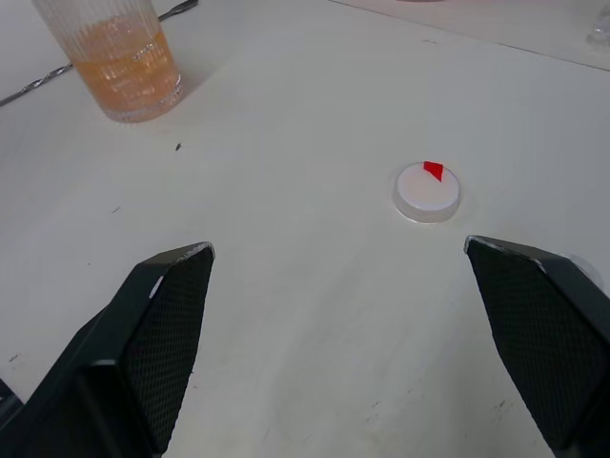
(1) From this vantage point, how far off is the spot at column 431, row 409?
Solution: 15.6 centimetres.
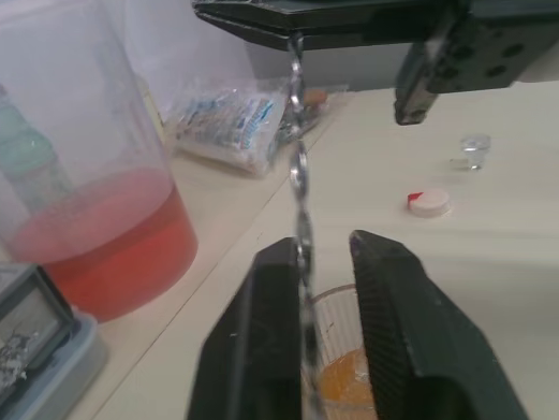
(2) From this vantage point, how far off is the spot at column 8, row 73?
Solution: 28.6 centimetres.
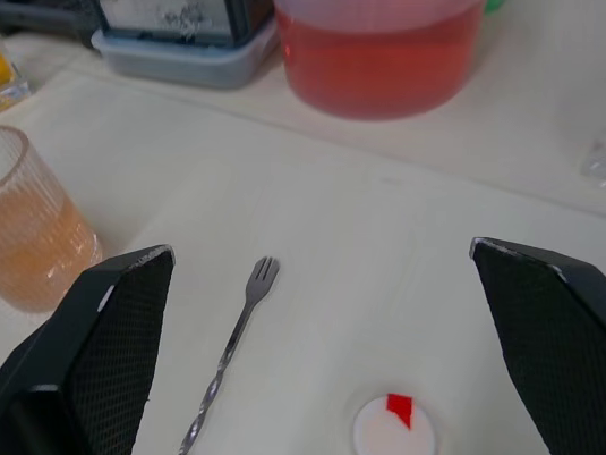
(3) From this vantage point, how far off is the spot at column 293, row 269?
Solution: 26.5 centimetres.
